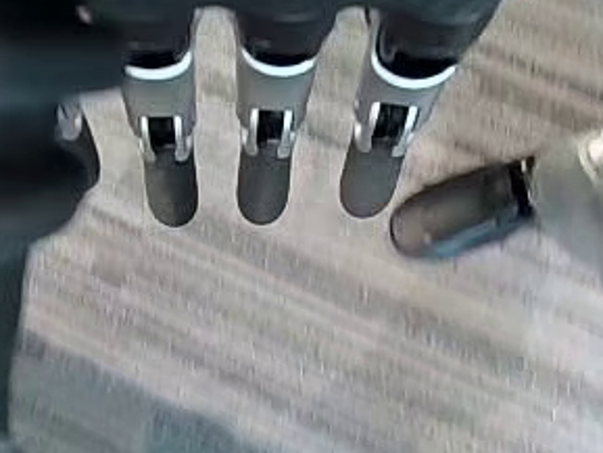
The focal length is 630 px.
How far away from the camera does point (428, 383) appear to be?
24.61 inches

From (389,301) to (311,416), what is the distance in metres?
0.140

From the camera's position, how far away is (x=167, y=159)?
0.168 meters

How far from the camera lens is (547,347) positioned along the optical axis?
0.618 metres

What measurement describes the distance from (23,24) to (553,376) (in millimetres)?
640

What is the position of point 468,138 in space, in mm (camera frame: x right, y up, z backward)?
(149, 75, -628)

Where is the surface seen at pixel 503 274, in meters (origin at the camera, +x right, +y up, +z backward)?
(0.188, -0.048, -0.623)

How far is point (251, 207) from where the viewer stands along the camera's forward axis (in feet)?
0.625

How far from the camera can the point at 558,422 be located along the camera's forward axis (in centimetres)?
61.3

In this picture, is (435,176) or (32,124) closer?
(32,124)

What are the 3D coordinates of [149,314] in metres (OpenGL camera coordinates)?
(-0.161, -0.091, -0.653)

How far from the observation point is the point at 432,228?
23.60 inches

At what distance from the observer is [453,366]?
0.624 metres

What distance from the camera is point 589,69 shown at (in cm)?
62.4

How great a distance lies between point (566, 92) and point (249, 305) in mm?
341

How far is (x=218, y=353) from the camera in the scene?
0.644m

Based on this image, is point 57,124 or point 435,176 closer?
point 57,124

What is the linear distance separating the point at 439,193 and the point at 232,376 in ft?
0.877

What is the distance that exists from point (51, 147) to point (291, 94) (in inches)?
3.82

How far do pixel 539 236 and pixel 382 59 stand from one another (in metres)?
0.528
